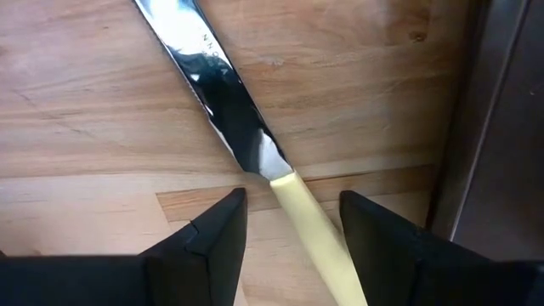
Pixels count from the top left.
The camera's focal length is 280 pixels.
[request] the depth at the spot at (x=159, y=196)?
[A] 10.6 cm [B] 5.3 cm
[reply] [A] 10.6 cm
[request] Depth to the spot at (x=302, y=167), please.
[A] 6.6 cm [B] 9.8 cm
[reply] [B] 9.8 cm
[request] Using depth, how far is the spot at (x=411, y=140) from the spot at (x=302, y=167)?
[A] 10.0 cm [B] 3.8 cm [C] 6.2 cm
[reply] [B] 3.8 cm
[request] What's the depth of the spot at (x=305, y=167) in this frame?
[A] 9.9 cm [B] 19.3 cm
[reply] [A] 9.9 cm
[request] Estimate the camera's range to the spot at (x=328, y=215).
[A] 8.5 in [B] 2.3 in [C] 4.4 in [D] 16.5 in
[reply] [C] 4.4 in
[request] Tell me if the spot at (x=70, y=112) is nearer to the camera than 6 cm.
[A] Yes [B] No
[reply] [B] No
